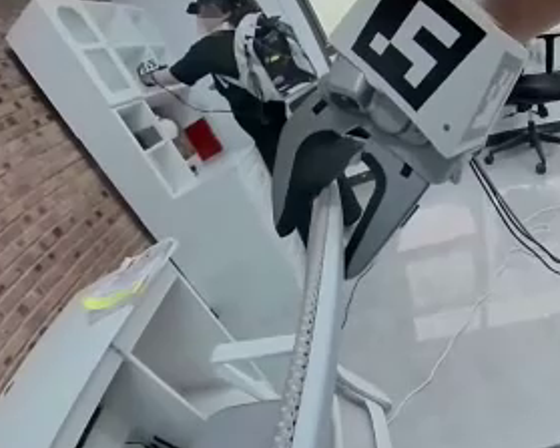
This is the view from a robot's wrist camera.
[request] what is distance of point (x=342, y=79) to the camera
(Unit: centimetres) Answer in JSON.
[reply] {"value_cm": 18.2}
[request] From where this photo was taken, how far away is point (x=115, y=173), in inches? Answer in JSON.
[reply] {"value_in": 55.0}
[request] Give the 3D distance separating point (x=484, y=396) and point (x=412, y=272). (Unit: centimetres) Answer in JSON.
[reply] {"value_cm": 70.8}
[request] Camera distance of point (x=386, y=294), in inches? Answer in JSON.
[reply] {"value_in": 52.0}
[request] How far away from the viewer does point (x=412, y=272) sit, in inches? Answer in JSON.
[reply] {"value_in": 54.2}
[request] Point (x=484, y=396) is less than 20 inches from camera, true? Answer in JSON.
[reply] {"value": false}
